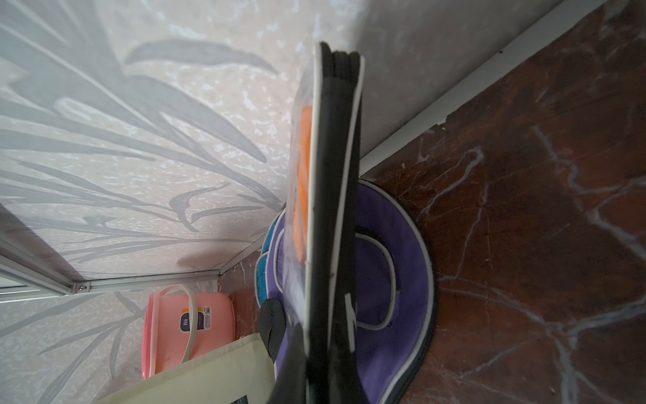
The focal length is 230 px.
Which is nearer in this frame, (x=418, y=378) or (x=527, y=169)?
(x=527, y=169)

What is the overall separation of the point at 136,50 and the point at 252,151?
123mm

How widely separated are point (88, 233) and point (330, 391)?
0.500 meters

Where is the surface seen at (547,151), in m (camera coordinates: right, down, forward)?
(0.137, -0.028, 0.134)

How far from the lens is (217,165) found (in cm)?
26.5

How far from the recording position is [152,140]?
0.698 ft

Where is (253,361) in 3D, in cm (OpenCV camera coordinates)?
(-9.0, 21.3, 32.6)

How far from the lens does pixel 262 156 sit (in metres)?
0.263

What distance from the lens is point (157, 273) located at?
74.1cm

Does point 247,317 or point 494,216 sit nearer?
point 494,216

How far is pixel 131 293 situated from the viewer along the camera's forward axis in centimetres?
72.5

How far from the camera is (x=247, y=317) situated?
53.4 cm

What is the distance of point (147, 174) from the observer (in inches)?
10.26

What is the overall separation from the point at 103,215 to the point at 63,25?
0.294 meters

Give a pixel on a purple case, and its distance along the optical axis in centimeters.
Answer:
(394, 279), 19.2 centimeters

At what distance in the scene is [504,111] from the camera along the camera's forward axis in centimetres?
15.2

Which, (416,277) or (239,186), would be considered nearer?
(416,277)
